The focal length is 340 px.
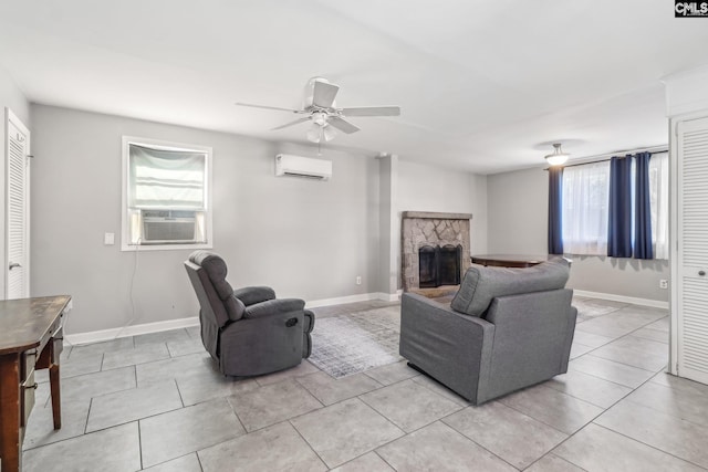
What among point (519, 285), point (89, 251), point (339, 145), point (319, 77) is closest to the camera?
point (519, 285)

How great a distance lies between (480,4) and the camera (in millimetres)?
1862

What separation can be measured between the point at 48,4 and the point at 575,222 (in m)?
7.03

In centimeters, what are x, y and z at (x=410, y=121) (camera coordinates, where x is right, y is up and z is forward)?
(65, 132, 385)

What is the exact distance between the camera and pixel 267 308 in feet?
8.83

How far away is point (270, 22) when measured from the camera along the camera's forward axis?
81.2 inches

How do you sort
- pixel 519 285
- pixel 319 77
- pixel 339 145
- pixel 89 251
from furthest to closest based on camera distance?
pixel 339 145 → pixel 89 251 → pixel 319 77 → pixel 519 285

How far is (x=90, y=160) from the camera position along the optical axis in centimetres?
358

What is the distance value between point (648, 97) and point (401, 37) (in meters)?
2.65

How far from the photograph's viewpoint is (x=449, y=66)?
2.58m

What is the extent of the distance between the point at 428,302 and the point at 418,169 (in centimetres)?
413

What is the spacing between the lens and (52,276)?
11.2 feet

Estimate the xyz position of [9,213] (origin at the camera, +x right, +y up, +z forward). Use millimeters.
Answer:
(-2770, 178, 2695)

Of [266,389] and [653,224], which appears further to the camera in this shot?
[653,224]

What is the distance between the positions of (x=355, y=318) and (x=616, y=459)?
9.98ft

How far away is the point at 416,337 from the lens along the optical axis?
2.78 metres

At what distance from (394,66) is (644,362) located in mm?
3398

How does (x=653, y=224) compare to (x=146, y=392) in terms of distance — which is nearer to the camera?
(x=146, y=392)

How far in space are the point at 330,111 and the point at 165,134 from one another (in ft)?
7.84

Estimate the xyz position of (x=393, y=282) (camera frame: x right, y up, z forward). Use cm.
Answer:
(66, -79, 567)

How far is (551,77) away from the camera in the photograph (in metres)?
2.76

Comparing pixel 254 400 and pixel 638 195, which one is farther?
pixel 638 195

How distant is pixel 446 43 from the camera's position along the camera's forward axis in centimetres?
225
